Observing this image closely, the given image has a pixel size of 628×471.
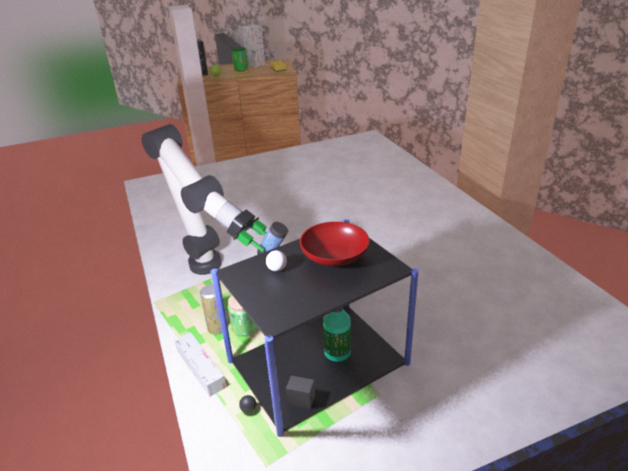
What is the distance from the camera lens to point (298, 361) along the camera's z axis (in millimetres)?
1271

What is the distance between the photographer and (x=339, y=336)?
1.22 metres

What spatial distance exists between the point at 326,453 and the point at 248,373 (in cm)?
28.0

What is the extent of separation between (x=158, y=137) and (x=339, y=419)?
2.881ft

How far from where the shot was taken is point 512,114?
1.94 metres

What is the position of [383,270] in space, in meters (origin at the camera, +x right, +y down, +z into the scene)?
(0.149, 0.075, 1.114)

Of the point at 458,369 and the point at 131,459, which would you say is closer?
the point at 458,369

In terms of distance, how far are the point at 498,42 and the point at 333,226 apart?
117.1 centimetres

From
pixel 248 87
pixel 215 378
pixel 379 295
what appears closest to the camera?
pixel 215 378

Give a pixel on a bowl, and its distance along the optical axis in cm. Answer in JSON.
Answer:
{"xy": [334, 243], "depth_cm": 120.0}

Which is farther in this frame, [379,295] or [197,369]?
[379,295]

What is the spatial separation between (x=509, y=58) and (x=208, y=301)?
139.1cm

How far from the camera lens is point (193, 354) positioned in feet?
4.13

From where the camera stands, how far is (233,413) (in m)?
1.16

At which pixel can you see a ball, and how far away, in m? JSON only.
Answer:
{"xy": [276, 260], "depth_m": 1.098}

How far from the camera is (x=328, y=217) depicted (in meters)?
1.85

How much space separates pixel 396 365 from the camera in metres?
1.25

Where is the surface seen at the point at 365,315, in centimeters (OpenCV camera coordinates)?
(14.0, 21.8, 141.4)

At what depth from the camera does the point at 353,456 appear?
106.1cm

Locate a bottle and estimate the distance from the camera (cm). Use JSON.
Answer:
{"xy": [337, 335], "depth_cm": 121.8}
